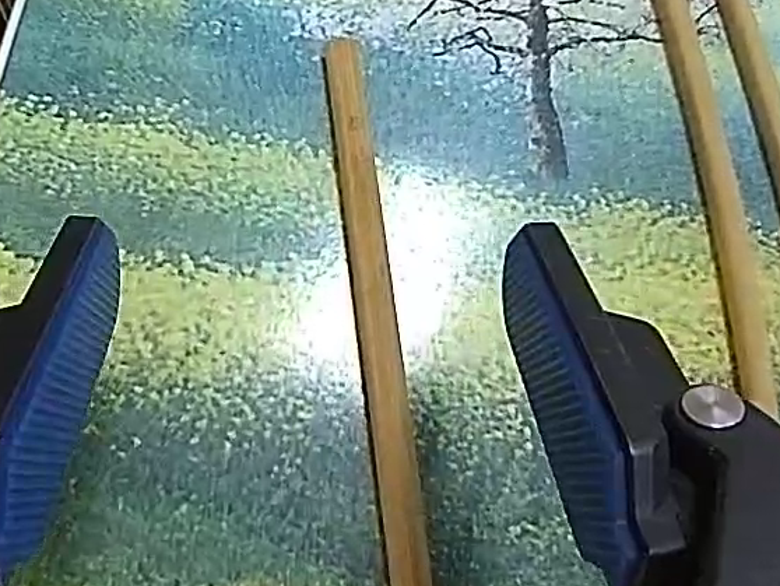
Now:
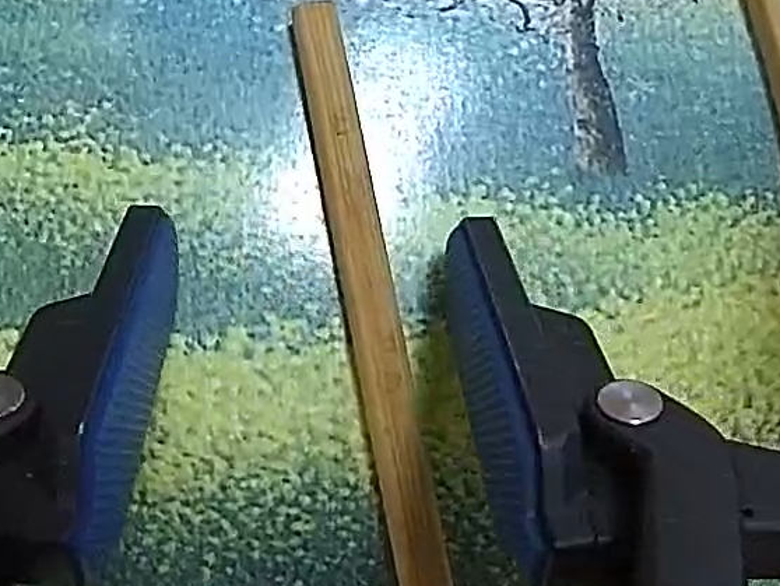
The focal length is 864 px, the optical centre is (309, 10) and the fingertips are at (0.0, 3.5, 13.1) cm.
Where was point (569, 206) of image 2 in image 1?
[521, 198]
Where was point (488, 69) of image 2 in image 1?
[466, 98]
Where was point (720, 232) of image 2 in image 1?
[641, 228]
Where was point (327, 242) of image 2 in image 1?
[339, 207]
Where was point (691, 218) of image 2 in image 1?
[618, 215]
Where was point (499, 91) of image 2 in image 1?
[473, 114]
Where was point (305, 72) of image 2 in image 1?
[332, 90]
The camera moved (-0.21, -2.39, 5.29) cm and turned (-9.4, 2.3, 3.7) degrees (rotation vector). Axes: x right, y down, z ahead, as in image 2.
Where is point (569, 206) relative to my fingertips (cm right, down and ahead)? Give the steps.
In image 1: (521, 198)
Lens distortion: significant, but it mostly cancels in the depth
With the camera's turn undone = (521, 198) rotated by (9.4, -2.3, -3.7) degrees = (487, 40)
Disparity in y = 40 - 206 = -166 px
Pixels from centre = 40 - 10 = 30 px
Depth = (focal length * move down - pixels from centre * move ahead) / disparity = (864 * (-2.39) - 30 * 5.29) / (-166) = (-2064.96 - 158.7) / (-166) = -2223.66 / (-166) = 13.4 cm
Right of the camera ~ 4.2 cm
Down from the camera ~ 3.2 cm
Offset = (right, down, depth) - fingertips = (4.2, 3.2, 13.4) - (0.0, 3.5, 13.1) = (4.2, -0.3, 0.3) cm
Between the fingers? maybe
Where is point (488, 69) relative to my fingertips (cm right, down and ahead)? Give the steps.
In image 1: (466, 98)
Lens distortion: small
With the camera's turn undone = (466, 98) rotated by (9.4, -2.3, -3.7) degrees = (431, -53)
Disparity in y = -53 - 69 = -122 px
Pixels from centre = -53 - 10 = -63 px
Depth = (focal length * move down - pixels from centre * move ahead) / disparity = (864 * (-2.39) - (-63) * 5.29) / (-122) = (-2064.96 - (-333.27)) / (-122) = -1731.69 / (-122) = 14.2 cm
Right of the camera = (x - centre x) * depth / focal length = (488 - 309) * 14.2 / 864 = 2.9 cm
Down from the camera = (y - centre y) * depth / focal length = (69 - 10) * 14.2 / 864 = 1.0 cm
Offset = (right, down, depth) - fingertips = (2.9, 1.0, 14.2) - (0.0, 3.5, 13.1) = (2.9, -2.5, 1.1) cm
Between the fingers? no
